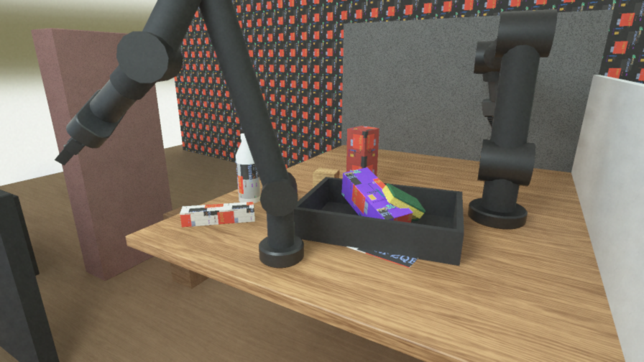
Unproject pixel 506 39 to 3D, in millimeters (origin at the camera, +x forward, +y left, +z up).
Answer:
(864, -438, 338)

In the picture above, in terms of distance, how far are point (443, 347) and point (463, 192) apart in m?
0.721

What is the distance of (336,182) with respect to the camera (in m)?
1.054

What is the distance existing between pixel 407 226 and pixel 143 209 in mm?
2097

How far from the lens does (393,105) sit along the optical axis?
5.432 feet

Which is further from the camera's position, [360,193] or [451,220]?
[451,220]

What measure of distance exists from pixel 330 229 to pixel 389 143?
3.225 feet

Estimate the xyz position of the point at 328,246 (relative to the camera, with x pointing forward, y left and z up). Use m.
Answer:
(0.824, -0.014, -0.149)

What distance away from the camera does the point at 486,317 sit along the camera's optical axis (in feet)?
1.960

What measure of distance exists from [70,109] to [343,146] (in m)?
1.440

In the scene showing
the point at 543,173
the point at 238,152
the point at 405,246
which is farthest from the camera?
the point at 543,173

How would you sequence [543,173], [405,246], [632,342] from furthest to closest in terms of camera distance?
[543,173]
[405,246]
[632,342]

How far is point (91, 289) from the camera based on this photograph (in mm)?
2135

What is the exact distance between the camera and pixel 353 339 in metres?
1.759

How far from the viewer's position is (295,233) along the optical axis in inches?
33.77

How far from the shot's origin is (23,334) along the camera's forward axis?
58.24 inches

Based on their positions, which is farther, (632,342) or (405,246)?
(405,246)

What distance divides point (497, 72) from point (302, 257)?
0.937 metres

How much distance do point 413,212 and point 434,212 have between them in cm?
17.3

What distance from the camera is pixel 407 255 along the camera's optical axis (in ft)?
2.555

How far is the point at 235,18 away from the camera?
617mm

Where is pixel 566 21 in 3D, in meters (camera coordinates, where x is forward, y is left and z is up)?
(1.270, -0.853, 0.557)
